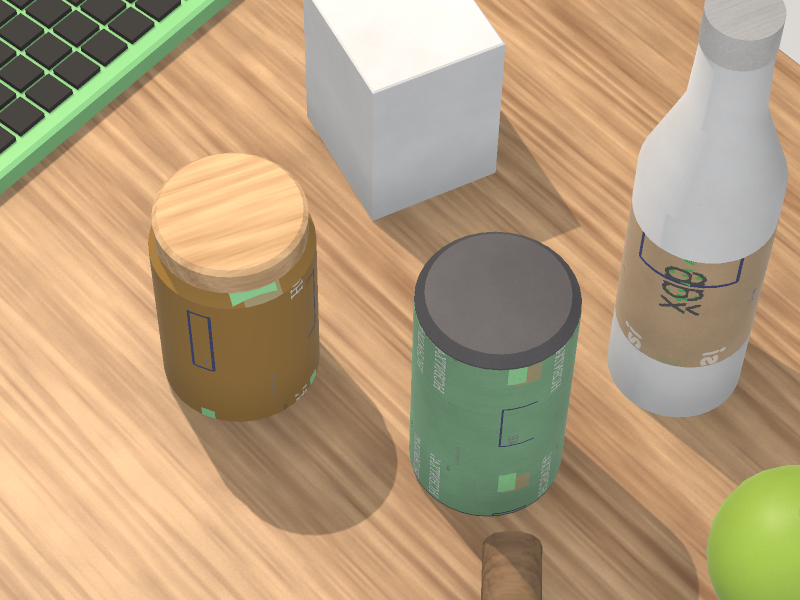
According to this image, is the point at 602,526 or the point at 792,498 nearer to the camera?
the point at 792,498

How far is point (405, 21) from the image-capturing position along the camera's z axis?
0.998m

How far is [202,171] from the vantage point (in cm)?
92.3

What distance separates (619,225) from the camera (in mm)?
1050

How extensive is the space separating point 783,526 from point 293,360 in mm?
220

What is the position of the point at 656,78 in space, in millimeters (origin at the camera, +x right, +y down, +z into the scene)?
(126, -109, 1103)

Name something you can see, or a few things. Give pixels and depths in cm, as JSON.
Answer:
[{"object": "box", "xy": [404, 95], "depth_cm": 98.6}, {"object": "jar", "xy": [235, 286], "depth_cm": 90.0}]

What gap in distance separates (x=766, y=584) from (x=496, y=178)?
0.884 ft

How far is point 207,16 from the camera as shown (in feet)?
3.661

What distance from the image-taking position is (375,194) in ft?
3.390

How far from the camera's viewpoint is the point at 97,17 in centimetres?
109.9

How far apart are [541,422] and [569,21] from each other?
291mm

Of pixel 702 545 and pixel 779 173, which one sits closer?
pixel 779 173

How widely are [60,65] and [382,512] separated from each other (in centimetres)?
28.4

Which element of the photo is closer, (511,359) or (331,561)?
(511,359)

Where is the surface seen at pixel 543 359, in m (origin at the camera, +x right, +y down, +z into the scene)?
(0.055, 0.023, 0.864)

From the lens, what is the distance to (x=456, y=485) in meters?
0.939

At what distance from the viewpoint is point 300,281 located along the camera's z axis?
91.8 centimetres
